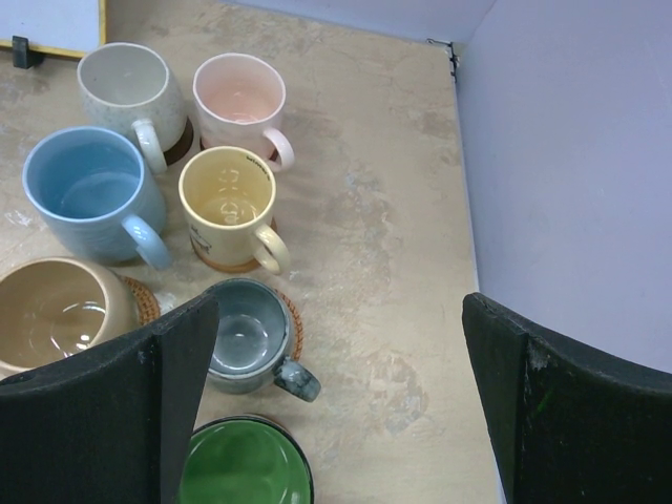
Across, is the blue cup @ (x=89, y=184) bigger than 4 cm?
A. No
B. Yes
B
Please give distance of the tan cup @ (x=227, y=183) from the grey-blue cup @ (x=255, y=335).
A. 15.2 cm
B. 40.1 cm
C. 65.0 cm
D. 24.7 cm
A
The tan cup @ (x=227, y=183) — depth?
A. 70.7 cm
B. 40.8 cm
B
